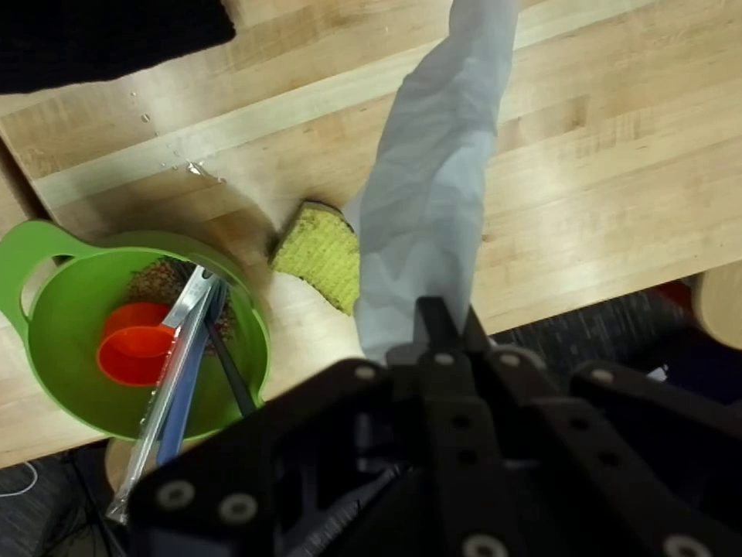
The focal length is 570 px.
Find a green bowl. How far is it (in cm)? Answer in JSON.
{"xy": [62, 340], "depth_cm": 47.5}
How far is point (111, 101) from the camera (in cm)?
44.0
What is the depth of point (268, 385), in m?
0.585
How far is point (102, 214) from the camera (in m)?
0.485
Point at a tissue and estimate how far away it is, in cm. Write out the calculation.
Pixel: (427, 185)
Edge pixels: (372, 168), (484, 188)
Span in the image = sqrt((484 - 372)^2 + (188 - 168)^2) = 114 px
Real span ≈ 3.5 cm
Depth = focal length * real span / span in the image = 570 * 3.5 / 114 = 17.5 cm
